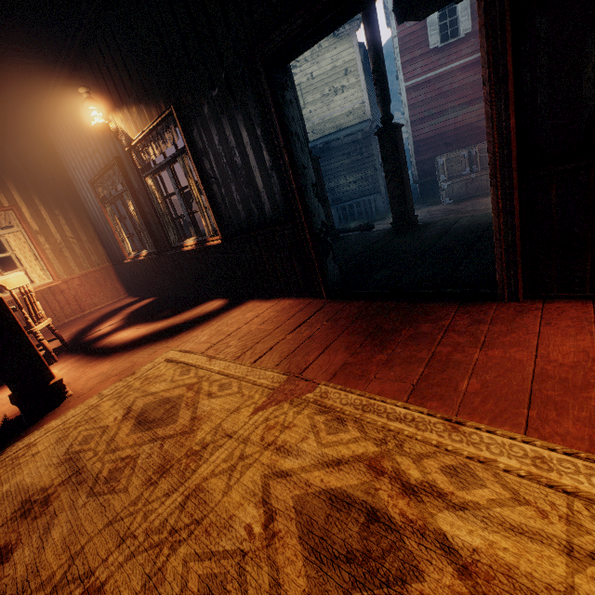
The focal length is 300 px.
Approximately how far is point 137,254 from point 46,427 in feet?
13.8

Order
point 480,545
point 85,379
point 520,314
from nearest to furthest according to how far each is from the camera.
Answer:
1. point 480,545
2. point 520,314
3. point 85,379

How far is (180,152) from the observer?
375cm

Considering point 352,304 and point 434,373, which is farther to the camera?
point 352,304

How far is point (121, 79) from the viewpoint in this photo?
154 inches

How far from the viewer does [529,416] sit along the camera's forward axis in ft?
4.12

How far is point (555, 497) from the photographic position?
3.09 feet

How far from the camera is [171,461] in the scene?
5.17 ft

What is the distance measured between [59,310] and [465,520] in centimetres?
778

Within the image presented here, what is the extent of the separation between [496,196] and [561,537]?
5.85ft

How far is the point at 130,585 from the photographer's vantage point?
106 centimetres

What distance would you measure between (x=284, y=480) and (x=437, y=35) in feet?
54.0

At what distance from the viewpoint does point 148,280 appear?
615 cm

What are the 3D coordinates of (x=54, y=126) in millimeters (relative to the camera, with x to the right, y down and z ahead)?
(-4782, -3356, 5852)

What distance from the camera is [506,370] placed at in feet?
5.03

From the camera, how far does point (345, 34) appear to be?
12742 mm

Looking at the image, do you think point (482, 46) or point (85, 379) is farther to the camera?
point (85, 379)

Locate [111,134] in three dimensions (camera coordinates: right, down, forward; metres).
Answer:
(-2.92, -2.56, 4.66)

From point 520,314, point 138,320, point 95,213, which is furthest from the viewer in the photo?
point 95,213

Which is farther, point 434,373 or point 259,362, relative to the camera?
point 259,362

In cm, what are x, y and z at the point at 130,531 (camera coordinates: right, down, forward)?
(-71, 99, 126)

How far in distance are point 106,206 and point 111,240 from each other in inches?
38.3

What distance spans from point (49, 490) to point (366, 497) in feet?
5.69
